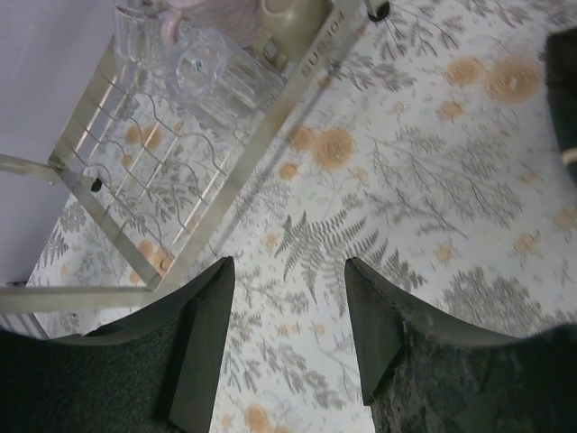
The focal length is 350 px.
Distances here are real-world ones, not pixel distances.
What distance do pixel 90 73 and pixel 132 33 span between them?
0.23 meters

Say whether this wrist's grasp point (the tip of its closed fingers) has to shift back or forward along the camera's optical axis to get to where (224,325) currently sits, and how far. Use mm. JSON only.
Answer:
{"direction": "back", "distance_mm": 20}

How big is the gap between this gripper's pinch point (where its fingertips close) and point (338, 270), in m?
0.21

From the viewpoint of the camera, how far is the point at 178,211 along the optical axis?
0.46 meters

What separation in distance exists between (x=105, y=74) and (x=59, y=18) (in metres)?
0.10

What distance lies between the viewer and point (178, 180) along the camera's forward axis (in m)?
0.47

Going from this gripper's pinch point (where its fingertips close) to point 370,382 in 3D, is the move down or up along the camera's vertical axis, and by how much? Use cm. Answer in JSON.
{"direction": "down", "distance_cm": 3.0}

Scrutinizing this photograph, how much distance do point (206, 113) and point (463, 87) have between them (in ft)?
0.77

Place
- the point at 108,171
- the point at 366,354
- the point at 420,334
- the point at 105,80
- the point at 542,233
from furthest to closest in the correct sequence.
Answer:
the point at 108,171, the point at 105,80, the point at 542,233, the point at 366,354, the point at 420,334

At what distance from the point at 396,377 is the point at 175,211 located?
426 millimetres

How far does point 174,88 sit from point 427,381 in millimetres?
301

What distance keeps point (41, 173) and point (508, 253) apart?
553 millimetres

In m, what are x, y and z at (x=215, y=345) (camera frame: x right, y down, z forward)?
(-0.025, 0.041, 0.114)

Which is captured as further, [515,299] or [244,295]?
[244,295]

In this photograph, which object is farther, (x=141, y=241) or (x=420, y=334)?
(x=141, y=241)

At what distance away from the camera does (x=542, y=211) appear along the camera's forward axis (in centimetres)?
28.5

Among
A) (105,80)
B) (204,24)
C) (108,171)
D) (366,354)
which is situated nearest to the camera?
(366,354)

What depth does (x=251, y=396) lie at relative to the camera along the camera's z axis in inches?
15.02

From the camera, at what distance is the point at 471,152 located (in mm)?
314

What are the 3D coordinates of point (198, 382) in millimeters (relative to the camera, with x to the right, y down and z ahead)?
(-25, 44, 95)

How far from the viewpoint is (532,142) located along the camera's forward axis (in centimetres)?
29.4

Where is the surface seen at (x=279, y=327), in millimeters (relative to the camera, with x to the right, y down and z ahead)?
(-13, 114, 377)

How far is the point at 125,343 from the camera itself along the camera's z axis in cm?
6.0

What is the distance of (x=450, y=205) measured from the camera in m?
0.32

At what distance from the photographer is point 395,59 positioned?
0.36 m

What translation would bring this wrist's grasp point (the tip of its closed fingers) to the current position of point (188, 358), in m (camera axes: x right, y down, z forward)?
(-0.024, 0.015, -0.064)

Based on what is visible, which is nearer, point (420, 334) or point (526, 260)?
point (420, 334)
